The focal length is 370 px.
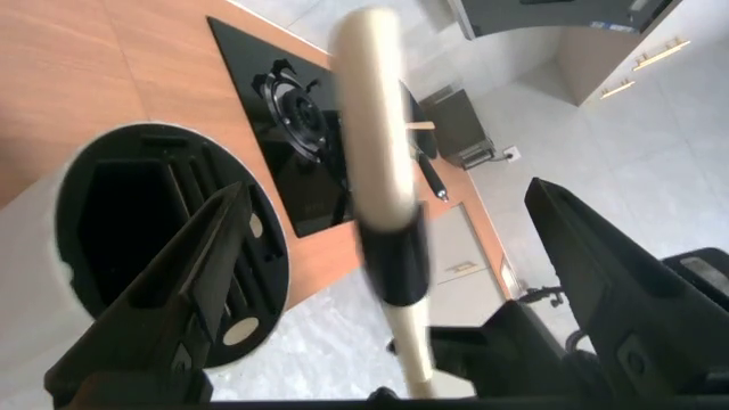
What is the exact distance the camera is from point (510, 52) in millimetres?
1637

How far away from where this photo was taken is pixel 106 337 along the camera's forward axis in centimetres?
6.9

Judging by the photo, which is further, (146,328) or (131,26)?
(131,26)

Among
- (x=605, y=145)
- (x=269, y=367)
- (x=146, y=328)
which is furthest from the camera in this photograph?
(x=605, y=145)

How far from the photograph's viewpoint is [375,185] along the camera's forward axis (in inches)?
3.63

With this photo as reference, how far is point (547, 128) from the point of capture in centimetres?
194.3

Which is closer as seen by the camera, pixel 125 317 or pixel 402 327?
pixel 125 317

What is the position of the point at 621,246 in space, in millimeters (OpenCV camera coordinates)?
(62, 10, 87)

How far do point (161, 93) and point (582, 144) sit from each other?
199.8 cm

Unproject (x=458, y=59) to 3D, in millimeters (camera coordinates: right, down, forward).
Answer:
(385, -591, 1492)

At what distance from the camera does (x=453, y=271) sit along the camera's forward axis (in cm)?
197.4

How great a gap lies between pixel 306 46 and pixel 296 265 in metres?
0.580

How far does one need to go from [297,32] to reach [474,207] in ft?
4.470

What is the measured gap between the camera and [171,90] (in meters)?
0.468

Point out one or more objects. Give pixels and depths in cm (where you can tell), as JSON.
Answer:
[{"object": "handle", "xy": [376, 136]}, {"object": "black cooktop", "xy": [297, 125], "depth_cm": 67.2}, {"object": "holder", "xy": [63, 205], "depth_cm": 14.7}]

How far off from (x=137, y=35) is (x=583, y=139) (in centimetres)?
201.5

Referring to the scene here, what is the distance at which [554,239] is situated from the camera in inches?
4.22

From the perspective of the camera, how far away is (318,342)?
1736 mm
